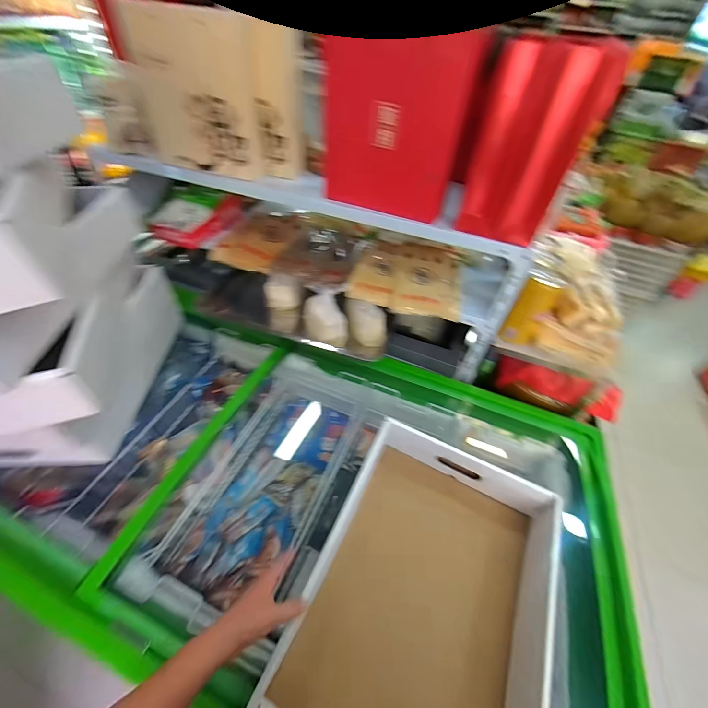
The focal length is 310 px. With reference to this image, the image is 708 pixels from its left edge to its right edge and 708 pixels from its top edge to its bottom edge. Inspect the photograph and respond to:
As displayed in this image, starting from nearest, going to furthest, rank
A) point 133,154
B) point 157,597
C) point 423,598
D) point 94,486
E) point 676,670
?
point 157,597
point 423,598
point 94,486
point 133,154
point 676,670

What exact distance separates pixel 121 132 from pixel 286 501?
1121 millimetres

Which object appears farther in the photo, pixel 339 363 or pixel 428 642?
pixel 339 363

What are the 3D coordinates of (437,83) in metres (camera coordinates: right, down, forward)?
(0.159, -0.513, 0.589)

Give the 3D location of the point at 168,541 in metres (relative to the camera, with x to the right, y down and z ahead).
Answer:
(-0.437, 0.442, 0.733)

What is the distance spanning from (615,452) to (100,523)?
223.9 centimetres

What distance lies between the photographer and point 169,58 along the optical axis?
72.0 centimetres

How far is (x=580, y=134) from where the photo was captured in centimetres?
52.9

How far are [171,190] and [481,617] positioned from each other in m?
1.38

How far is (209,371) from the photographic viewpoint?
108.8cm

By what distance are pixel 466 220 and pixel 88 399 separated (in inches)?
31.50

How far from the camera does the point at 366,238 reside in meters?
1.04

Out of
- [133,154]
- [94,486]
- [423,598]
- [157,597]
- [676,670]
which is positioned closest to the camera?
[157,597]

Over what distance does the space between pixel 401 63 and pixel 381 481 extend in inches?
34.20

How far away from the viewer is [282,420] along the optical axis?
105.1 centimetres

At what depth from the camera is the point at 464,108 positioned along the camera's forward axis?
1.948 feet

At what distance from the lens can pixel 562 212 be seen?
1084 millimetres

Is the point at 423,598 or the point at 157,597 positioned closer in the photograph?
the point at 157,597

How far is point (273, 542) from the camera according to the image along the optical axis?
795 mm

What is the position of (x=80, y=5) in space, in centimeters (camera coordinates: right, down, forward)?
(-110.3, -140.7, 125.4)

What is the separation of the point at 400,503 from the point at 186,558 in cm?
52.8

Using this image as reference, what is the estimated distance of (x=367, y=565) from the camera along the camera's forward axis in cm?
69.4

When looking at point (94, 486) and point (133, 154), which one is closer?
point (94, 486)
